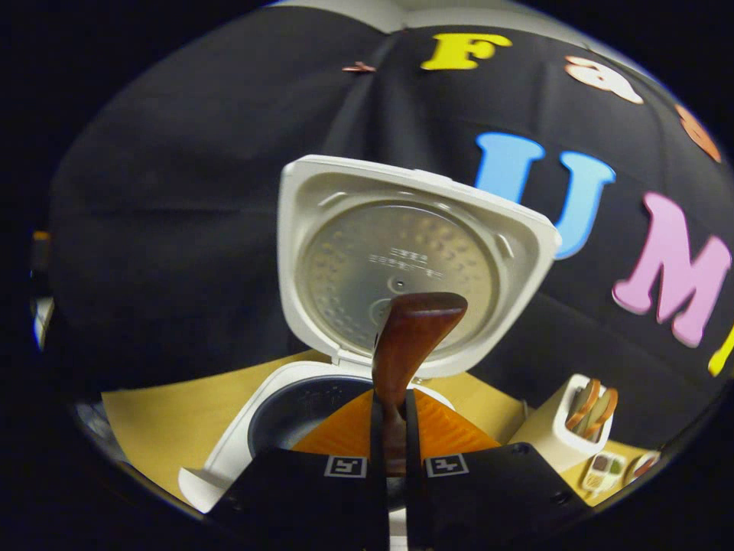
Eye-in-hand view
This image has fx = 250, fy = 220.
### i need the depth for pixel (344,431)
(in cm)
8.4 centimetres.

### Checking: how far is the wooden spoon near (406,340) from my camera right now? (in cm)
9.0 centimetres.

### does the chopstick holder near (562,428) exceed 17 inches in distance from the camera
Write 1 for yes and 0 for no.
0

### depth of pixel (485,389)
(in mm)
473 millimetres.

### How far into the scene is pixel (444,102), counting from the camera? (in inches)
17.1 inches.

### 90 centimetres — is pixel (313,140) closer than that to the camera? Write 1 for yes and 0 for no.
1

